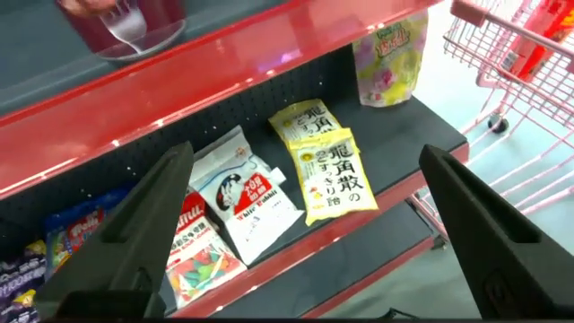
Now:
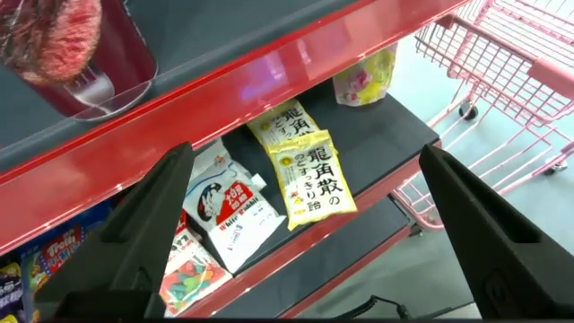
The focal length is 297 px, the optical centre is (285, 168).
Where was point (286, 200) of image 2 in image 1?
[305, 195]
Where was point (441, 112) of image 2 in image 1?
[469, 123]
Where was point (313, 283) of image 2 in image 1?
[328, 290]
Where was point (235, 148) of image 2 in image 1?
[256, 143]
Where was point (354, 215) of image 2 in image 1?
[374, 215]
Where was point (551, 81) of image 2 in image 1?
out of view
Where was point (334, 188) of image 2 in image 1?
[355, 185]
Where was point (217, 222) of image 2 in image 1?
[235, 212]
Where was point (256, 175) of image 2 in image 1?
[276, 169]
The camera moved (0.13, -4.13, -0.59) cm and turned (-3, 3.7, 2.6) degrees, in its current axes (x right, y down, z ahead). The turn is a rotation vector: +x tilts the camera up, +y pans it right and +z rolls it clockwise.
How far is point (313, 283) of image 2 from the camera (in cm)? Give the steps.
Match in image 1: (328, 290)
Lens distortion: small
Without the rotation = (328, 290) rotated by (3, -3.7, -2.6) degrees = (313, 270)
Parallax in y = 270 − 283 = -13 px
Pixels from centre = 270 − 168 = 102 px
Depth = (focal length × move down − pixels from centre × move ahead) ÷ parallax = (297 × (-4.13) − 102 × (-0.59)) ÷ (-13) = (-1226.61 − (-60.18)) ÷ (-13) = -1166.43 ÷ (-13) = 89.7 cm
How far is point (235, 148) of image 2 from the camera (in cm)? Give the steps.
Match in image 1: (256, 143)
Lens distortion: small
Without the rotation = (256, 143) rotated by (3, -3.7, -2.6) degrees = (235, 129)
Parallax in y = 129 − 148 = -19 px
Pixels from centre = 129 − 168 = -39 px
Depth = (focal length × move down − pixels from centre × move ahead) ÷ parallax = (297 × (-4.13) − (-39) × (-0.59)) ÷ (-19) = (-1226.61 − 23.01) ÷ (-19) = -1249.62 ÷ (-19) = 65.8 cm
